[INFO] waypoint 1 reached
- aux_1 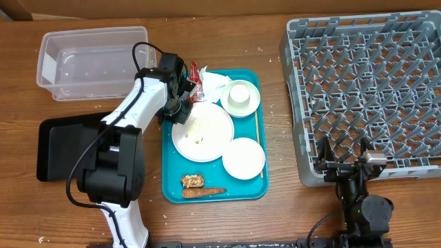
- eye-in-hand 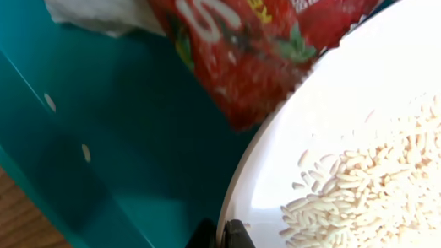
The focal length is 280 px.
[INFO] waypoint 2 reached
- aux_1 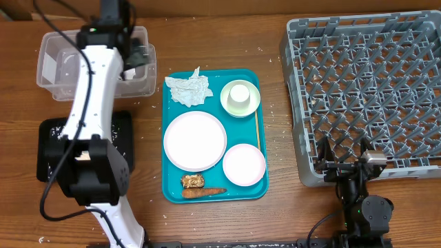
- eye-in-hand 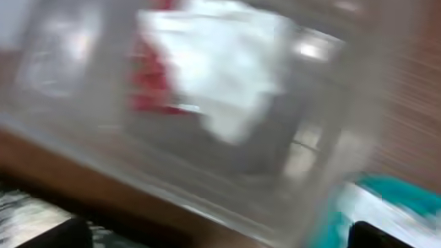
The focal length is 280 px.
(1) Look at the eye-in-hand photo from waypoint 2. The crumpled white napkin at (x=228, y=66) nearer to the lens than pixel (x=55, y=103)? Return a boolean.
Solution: true
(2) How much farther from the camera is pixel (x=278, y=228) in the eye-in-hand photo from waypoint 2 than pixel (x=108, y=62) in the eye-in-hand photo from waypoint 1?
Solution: 16.4 centimeters
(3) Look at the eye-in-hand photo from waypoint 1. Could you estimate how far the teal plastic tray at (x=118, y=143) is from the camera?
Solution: around 10.2 centimeters
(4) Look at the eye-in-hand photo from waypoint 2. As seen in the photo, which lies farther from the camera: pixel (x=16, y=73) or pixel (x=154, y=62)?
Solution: pixel (x=16, y=73)
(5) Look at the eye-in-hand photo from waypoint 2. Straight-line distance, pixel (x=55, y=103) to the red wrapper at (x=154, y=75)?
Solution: around 13.7 centimeters
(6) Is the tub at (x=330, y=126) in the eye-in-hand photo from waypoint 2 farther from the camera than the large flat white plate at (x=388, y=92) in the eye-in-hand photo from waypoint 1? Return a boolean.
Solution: true
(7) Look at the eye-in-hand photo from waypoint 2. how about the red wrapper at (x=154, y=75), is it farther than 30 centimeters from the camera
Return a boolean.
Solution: false
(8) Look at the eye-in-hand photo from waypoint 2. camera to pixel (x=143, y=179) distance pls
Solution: around 27.7 centimeters
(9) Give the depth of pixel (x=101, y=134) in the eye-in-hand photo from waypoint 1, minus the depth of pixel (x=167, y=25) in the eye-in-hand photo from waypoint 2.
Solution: -12.7 centimeters
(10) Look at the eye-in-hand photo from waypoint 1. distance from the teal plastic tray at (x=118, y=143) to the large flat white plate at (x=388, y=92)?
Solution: around 9.4 centimeters
